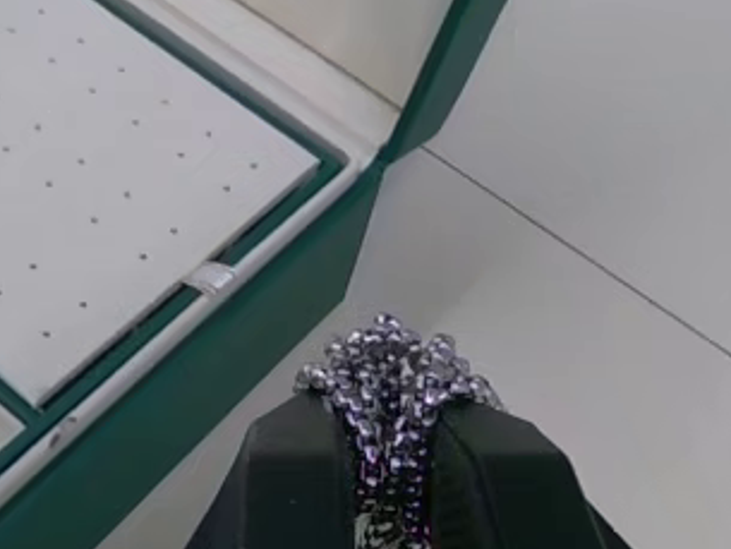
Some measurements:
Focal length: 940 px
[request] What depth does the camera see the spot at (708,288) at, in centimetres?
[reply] About 29.6 centimetres.
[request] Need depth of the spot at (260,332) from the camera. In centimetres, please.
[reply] About 22.2 centimetres.
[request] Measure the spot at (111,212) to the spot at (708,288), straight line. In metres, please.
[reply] About 0.189 metres.
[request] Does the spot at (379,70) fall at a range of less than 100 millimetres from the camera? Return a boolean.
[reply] False
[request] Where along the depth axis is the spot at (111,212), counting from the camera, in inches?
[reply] About 7.7 inches.
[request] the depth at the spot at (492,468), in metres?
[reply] About 0.076 metres.
